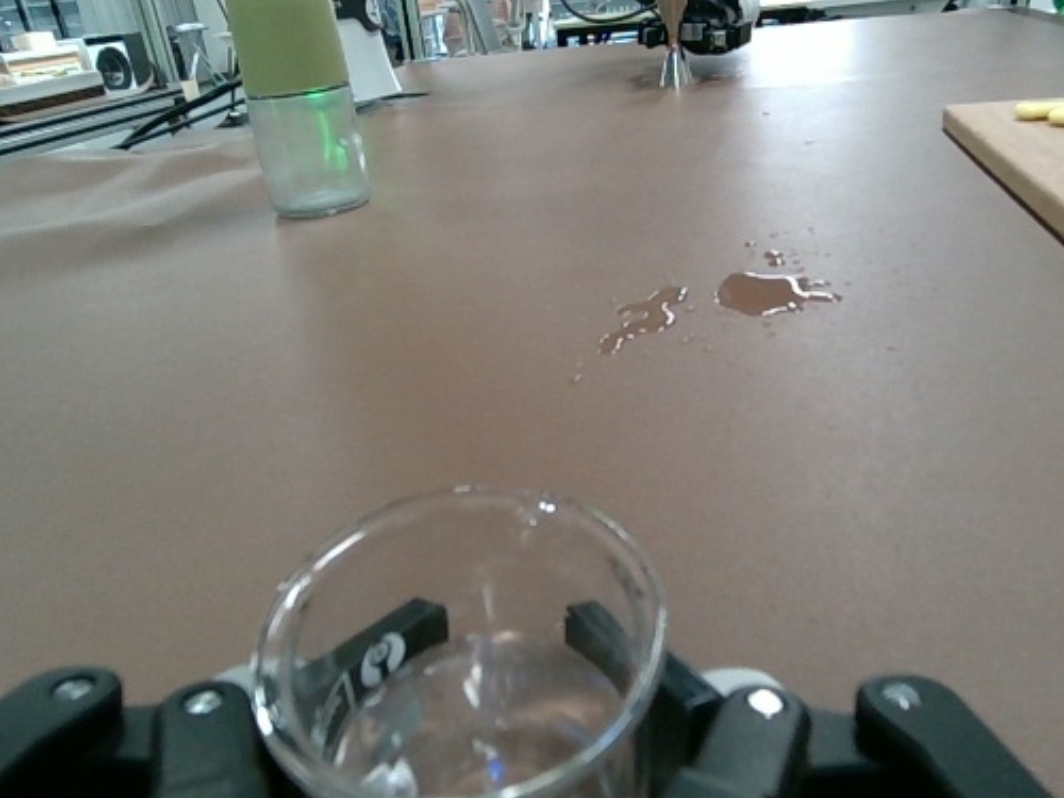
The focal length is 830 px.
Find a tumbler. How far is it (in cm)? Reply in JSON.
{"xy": [462, 662], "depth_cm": 14.1}
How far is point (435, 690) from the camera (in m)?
0.138
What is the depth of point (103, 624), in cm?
20.2
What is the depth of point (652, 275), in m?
0.393
